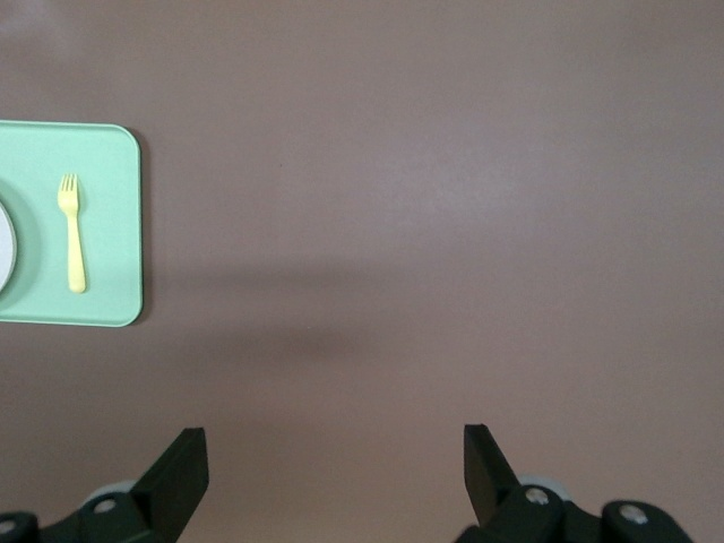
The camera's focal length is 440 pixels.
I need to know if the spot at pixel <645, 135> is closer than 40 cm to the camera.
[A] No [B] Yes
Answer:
[A] No
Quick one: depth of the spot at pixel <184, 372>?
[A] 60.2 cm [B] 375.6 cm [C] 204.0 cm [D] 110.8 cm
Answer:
[A] 60.2 cm
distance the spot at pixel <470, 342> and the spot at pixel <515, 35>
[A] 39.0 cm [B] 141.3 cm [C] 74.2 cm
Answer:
[A] 39.0 cm
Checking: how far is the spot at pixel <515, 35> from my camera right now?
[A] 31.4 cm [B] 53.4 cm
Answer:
[B] 53.4 cm
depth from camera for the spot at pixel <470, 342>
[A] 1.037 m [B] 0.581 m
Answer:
[B] 0.581 m
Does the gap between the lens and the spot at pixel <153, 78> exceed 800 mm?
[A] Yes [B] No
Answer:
[B] No
